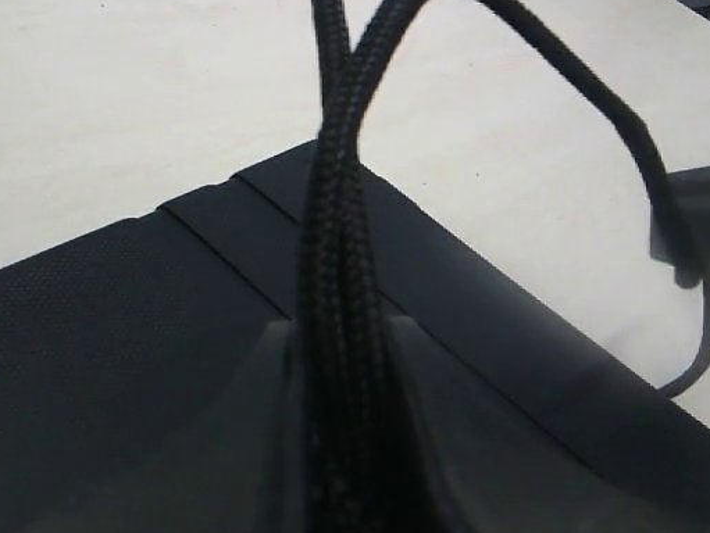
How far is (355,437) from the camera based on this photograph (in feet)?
0.345

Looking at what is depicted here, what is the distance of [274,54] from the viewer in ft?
1.506

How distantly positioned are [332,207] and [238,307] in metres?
0.116

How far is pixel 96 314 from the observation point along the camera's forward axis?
0.200 meters

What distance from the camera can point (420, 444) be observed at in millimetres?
78

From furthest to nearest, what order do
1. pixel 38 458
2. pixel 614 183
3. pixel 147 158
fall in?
pixel 614 183
pixel 147 158
pixel 38 458

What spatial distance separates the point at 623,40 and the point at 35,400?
70.8cm

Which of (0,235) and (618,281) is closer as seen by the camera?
(0,235)

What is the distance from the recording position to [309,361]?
10.6 cm

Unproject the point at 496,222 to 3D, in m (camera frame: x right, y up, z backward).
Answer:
(0.085, 0.026, -0.413)

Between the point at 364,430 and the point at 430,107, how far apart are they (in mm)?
405

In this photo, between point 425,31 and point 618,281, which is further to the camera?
point 425,31

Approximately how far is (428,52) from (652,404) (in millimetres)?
374

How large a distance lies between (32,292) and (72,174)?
5.46 inches

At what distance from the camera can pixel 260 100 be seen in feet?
1.364

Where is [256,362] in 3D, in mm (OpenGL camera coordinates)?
(-14, -14, -99)

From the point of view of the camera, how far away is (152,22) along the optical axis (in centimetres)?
43.3

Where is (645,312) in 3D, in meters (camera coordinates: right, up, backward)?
(0.166, -0.026, -0.400)

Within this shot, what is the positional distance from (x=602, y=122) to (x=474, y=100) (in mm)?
121

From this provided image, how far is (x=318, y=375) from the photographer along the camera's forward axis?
0.106 m

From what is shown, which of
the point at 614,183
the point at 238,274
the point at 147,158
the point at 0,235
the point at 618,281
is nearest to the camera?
the point at 238,274

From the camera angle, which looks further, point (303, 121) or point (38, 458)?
point (303, 121)

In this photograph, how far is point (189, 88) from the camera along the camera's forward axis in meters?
0.398
